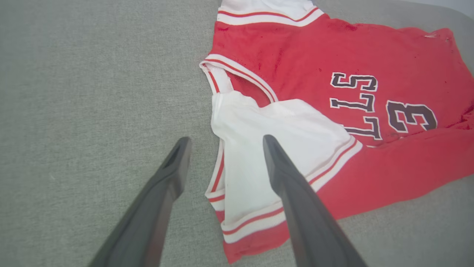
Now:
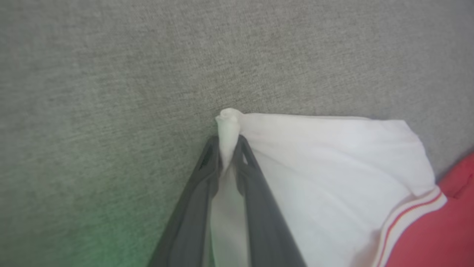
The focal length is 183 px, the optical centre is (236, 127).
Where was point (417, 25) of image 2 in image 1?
[334, 10]
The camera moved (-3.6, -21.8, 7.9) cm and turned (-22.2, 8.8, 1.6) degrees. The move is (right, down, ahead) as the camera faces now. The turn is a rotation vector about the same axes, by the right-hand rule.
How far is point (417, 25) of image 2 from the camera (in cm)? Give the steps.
Match in image 1: (334, 10)
Lens distortion: too large to triangulate
Depth by eye ~ 14.5 cm
